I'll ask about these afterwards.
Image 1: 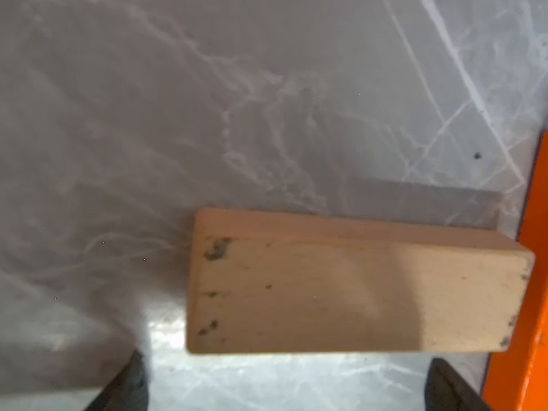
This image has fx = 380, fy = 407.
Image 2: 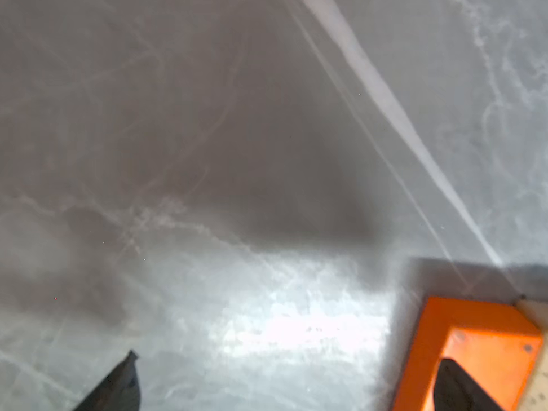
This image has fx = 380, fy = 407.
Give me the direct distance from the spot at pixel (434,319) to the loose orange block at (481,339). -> 1.2 cm
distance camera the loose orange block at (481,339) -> 10.3 cm
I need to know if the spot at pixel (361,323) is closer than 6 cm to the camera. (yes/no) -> no
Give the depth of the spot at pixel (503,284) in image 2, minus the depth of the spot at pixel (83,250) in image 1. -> 2.4 cm
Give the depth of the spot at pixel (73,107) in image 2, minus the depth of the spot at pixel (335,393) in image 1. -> -3.1 cm
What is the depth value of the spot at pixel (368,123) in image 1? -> 9.4 cm
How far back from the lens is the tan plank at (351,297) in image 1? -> 9.3 cm
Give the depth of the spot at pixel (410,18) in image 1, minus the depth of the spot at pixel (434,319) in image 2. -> -2.2 cm
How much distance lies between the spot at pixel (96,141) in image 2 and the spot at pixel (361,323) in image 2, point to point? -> 8.7 cm
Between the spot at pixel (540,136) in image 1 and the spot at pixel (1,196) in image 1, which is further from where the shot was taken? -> the spot at pixel (540,136) in image 1
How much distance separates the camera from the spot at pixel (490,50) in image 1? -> 9.5 cm
